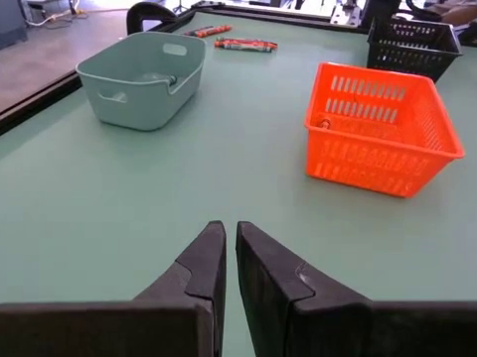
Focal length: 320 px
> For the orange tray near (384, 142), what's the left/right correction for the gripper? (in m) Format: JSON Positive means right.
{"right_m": 0.137}
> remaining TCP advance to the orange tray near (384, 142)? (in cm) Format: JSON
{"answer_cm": 15.7}
